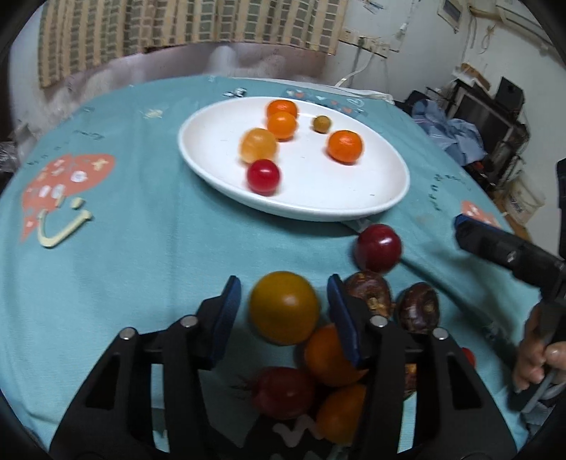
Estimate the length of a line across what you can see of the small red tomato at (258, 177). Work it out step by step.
Real size ≈ 2.7 cm
Edge pixels: (247, 177), (280, 177)
Size in the image = 280 - 247 = 33 px
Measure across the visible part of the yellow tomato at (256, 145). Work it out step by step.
Real size ≈ 3.8 cm
Edge pixels: (238, 146), (278, 144)
Size in the image = √((278 - 238)² + (146 - 144)²) = 40 px
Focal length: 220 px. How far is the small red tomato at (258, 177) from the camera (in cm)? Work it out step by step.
Depth = focal length × real size / size in the image = 220 × 2.7 / 33 = 18.0 cm
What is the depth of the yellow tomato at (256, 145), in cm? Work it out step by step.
Depth = focal length × real size / size in the image = 220 × 3.8 / 40 = 20.9 cm
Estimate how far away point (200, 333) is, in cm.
7.1
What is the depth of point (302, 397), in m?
0.078
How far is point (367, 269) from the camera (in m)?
0.150
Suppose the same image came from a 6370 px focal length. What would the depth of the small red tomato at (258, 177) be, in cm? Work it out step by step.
Depth = focal length × real size / size in the image = 6370 × 2.7 / 33 = 521.2 cm
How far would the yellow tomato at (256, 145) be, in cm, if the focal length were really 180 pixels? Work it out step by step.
Depth = focal length × real size / size in the image = 180 × 3.8 / 40 = 17.1 cm
